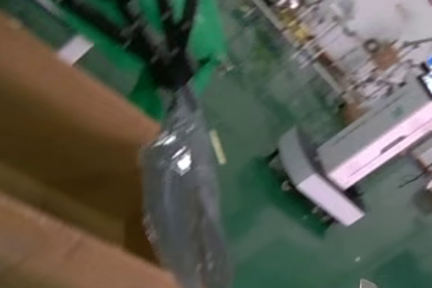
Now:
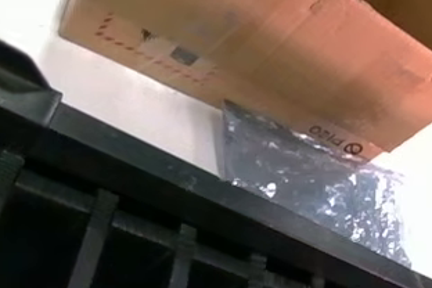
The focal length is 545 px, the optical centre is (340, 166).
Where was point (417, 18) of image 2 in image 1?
hidden
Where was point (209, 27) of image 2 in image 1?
out of view
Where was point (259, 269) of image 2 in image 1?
out of view
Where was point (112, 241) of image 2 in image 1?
out of view
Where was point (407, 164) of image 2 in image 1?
out of view
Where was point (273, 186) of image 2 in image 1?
out of view
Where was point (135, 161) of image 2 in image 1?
out of view
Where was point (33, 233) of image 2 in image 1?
out of view
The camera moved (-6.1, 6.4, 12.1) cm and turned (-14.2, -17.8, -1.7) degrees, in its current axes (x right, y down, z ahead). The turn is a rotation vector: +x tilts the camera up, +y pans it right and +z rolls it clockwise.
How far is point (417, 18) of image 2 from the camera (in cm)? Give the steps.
Match in image 1: hidden, so can't triangulate
Depth by eye ≈ 59.5 cm
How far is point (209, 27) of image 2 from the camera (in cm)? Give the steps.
Match in image 1: out of view, so can't triangulate
Depth by eye ≈ 40.7 cm
